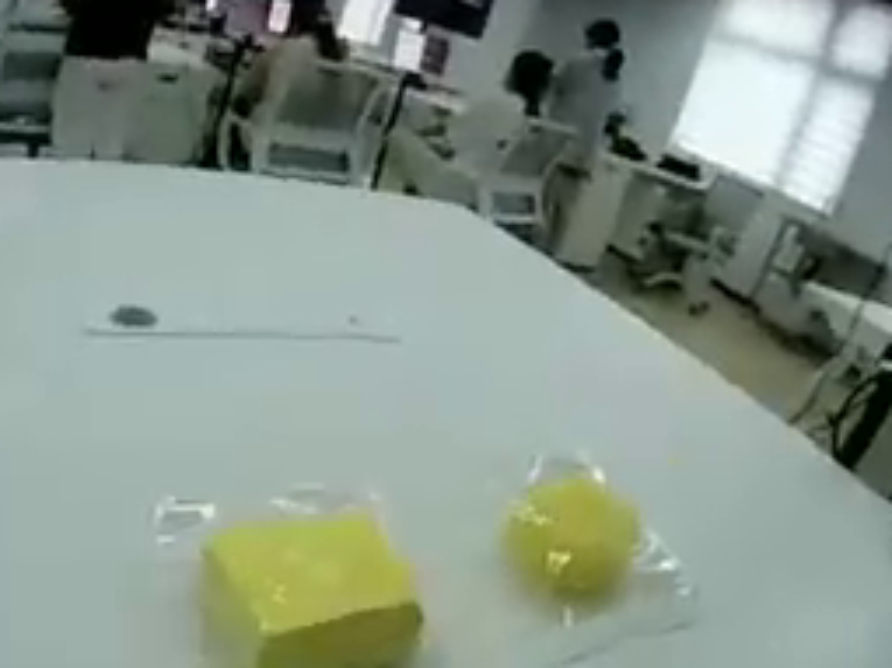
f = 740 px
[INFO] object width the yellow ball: 76 millimeters
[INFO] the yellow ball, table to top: 40 millimeters
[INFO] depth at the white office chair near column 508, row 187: 3202 millimeters
